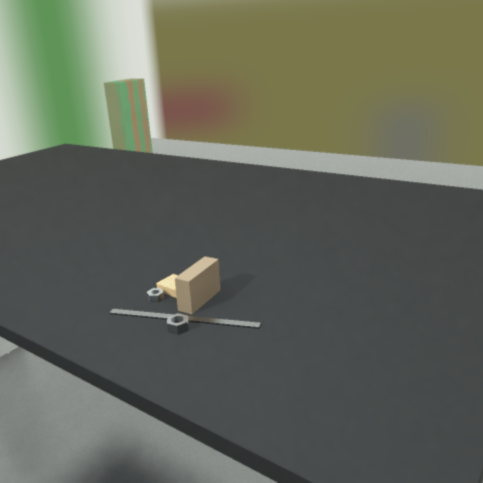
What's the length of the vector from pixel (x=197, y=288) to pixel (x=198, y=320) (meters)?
about 0.056 meters

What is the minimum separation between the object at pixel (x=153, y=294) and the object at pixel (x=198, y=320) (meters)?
about 0.036 meters

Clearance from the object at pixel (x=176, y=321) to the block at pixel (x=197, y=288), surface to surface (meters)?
about 0.030 meters

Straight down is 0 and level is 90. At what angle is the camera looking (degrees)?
about 67 deg

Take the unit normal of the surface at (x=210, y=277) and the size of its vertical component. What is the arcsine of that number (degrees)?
about 0 deg

